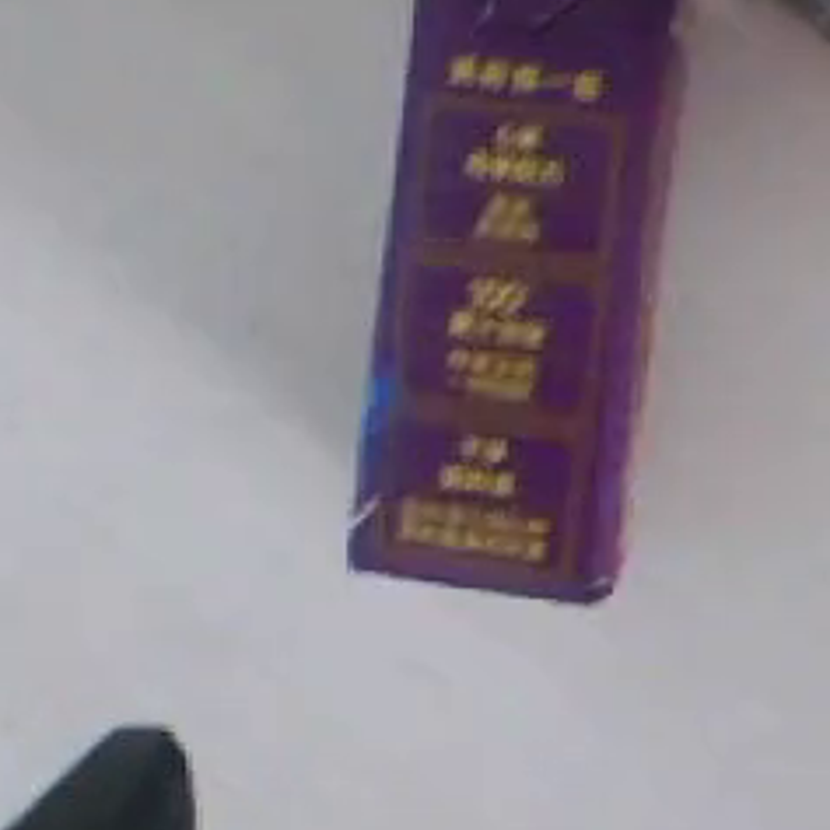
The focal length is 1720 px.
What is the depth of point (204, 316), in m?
0.264
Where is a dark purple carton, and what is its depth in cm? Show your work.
Location: (541, 78)
Opposite edges: (391, 232), (652, 265)
Size in pixels = √((652 - 391)² + (265 - 232)²) = 263 px
Physical size ≈ 3.2 cm
Distance from the camera = focal length × physical size / size in pixels = 1720 × 3.2 / 263 = 20.9 cm
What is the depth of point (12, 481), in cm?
26.8
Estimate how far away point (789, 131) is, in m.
0.254
